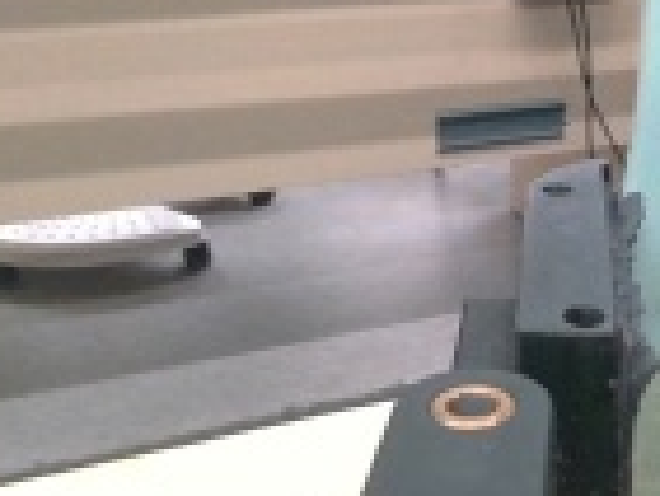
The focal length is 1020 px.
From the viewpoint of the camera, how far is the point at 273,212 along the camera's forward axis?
2.455 metres

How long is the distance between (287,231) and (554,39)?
0.936 m

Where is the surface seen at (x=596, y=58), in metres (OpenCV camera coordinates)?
(0.431, -0.308, 1.596)

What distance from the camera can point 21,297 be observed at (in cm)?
212.9

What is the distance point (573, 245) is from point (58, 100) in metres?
1.451

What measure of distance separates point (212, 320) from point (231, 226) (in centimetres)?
45.6

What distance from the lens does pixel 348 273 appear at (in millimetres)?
2113

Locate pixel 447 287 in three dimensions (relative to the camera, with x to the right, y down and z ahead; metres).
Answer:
(0.234, 0.078, 2.011)

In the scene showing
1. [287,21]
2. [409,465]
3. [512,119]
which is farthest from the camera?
[512,119]

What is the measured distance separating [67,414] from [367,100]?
2.199 ft

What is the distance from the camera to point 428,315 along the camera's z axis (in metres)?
1.906

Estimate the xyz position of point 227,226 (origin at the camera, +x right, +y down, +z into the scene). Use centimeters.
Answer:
(-21.5, -5.0, 239.4)

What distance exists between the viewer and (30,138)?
1491 millimetres

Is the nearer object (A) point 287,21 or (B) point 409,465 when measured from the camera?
(B) point 409,465

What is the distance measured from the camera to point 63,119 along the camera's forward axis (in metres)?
1.488

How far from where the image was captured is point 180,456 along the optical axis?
432mm

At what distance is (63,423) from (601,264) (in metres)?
1.670

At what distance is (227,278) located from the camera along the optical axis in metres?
2.129

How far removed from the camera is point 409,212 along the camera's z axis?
239.8 cm

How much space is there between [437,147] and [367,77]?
168 millimetres

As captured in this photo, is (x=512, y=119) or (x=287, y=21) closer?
(x=287, y=21)

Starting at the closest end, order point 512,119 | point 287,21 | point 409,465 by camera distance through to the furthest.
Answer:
point 409,465
point 287,21
point 512,119
